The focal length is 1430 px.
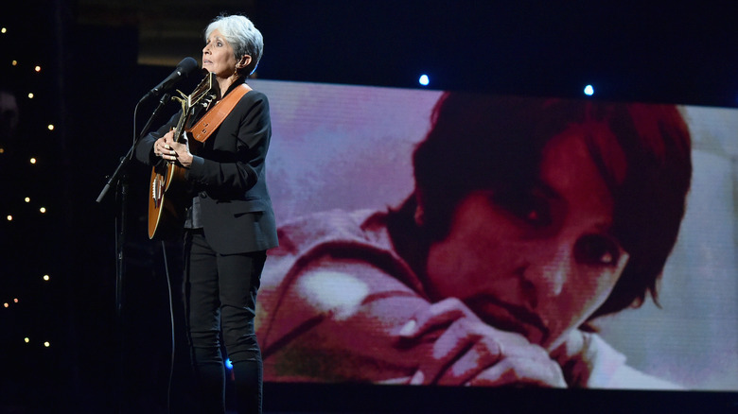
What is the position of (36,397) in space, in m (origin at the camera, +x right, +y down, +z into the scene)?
(-1.53, 0.88, 6.57)

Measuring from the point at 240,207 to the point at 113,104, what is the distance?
2.89m

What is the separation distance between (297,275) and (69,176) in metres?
1.23

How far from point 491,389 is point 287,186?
1506 mm

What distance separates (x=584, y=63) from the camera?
781 cm

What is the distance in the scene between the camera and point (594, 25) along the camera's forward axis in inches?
308

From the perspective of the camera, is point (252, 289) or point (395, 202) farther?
point (395, 202)

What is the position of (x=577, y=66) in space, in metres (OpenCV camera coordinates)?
(1.14, -0.77, 7.80)

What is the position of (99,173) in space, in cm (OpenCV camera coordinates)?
(-133, -17, 704)

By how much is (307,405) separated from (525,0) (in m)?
2.49

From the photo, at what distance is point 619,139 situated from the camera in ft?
25.3

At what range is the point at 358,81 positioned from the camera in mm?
7453

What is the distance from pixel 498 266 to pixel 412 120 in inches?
34.6

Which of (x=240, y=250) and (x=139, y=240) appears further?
(x=139, y=240)

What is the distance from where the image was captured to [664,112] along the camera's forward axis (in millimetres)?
7777

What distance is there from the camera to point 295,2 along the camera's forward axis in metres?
7.48

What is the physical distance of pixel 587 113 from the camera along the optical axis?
25.3ft

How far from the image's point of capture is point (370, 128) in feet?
24.2

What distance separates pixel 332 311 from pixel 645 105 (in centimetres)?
208

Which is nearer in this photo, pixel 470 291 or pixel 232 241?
pixel 232 241

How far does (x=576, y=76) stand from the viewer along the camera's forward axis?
25.5 ft
